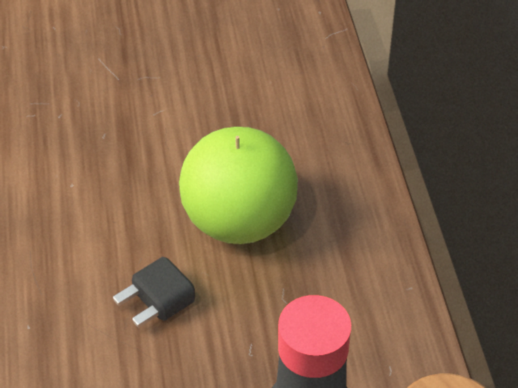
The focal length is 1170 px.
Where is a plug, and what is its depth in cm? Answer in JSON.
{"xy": [159, 291], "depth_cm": 75.7}
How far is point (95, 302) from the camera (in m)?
0.776
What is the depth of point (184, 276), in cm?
76.7
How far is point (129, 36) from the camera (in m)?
0.948
